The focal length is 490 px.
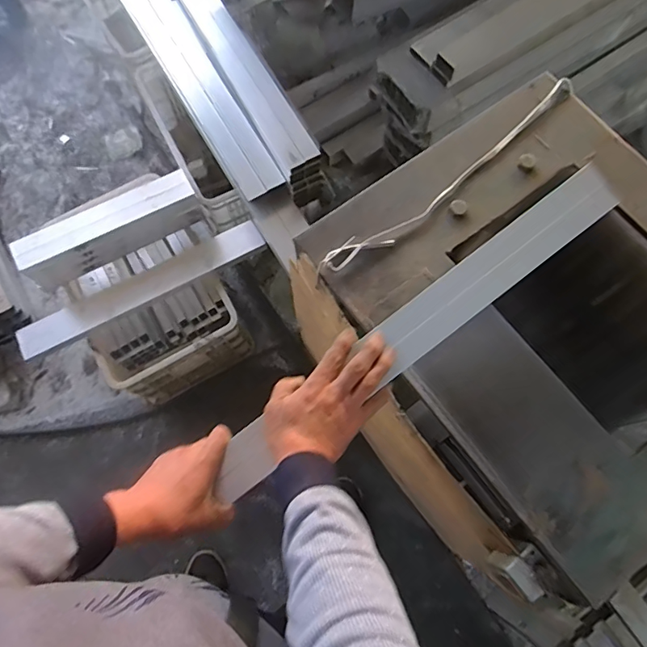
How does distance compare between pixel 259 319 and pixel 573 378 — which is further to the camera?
pixel 259 319

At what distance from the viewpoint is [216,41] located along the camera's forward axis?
4.205 ft

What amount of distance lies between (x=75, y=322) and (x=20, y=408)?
440 mm

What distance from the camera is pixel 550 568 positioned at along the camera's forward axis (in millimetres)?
575

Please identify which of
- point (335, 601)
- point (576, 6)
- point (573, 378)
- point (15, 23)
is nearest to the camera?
point (335, 601)

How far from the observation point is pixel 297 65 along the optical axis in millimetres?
1726

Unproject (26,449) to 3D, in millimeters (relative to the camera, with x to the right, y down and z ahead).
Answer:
(-818, 348, 1352)

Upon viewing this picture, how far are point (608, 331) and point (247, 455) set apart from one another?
0.483 metres

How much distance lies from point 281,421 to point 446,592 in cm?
94.2

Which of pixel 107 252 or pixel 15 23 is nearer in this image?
pixel 107 252

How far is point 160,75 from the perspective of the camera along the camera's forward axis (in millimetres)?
1441

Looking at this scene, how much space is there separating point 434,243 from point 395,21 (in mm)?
1193

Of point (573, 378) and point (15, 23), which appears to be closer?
point (573, 378)

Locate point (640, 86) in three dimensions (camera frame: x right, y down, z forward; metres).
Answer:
(0.906, -0.678, 1.393)

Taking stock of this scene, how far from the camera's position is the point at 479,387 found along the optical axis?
62.0cm

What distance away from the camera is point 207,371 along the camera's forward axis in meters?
1.378

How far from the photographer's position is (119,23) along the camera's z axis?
1563mm

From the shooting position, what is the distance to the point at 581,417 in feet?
1.956

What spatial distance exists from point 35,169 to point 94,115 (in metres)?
0.263

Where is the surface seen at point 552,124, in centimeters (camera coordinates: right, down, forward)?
(34.4, -29.8, 73.3)

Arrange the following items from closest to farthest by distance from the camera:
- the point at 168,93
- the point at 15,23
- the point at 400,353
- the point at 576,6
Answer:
the point at 400,353
the point at 576,6
the point at 168,93
the point at 15,23

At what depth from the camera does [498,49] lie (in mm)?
1119

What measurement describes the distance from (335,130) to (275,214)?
441mm
